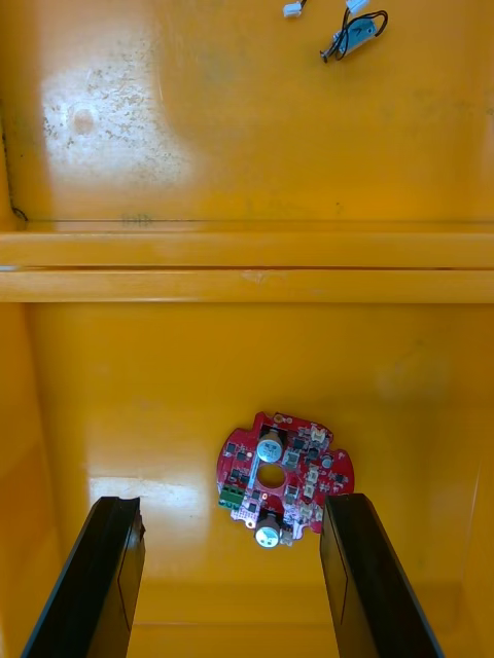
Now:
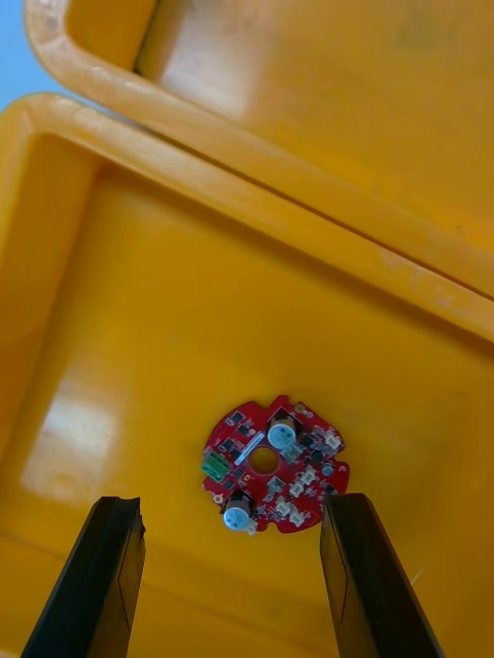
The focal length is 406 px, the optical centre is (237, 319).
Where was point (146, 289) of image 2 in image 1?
[106, 374]
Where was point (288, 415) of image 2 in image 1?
[271, 429]
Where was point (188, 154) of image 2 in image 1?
[57, 271]
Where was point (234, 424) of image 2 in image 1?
[231, 454]
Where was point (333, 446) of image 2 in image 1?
[320, 440]
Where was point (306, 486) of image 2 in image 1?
[316, 484]
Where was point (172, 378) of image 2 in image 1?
[162, 437]
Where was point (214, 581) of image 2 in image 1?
[287, 598]
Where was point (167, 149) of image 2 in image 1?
[39, 275]
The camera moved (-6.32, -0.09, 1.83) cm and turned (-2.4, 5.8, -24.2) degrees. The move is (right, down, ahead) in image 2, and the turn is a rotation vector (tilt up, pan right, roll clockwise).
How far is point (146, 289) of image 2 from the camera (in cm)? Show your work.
In image 1: (106, 374)
Lens distortion: small
With the camera's turn undone = (106, 374) rotated by (2.4, -5.8, 24.2) degrees = (52, 290)
Disparity in x = 52 - 146 = -94 px
Pixels from centre = 52 - 237 = -185 px
Depth = (focal length × move right - pixels from centre × move ahead) / disparity = (406 × (-6.32) - (-185) × 1.83) / (-94) = (-2565.92 - (-338.55)) / (-94) = -2227.37 / (-94) = 23.7 cm
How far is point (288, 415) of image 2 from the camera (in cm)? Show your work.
In image 1: (271, 429)
Lens distortion: small
With the camera's turn undone = (271, 429) rotated by (2.4, -5.8, 24.2) degrees = (187, 407)
Disparity in x = 187 - 288 = -101 px
Pixels from centre = 187 - 237 = -50 px
Depth = (focal length × move right - pixels from centre × move ahead) / disparity = (406 × (-6.32) - (-50) × 1.83) / (-101) = (-2565.92 - (-91.5)) / (-101) = -2474.42 / (-101) = 24.5 cm
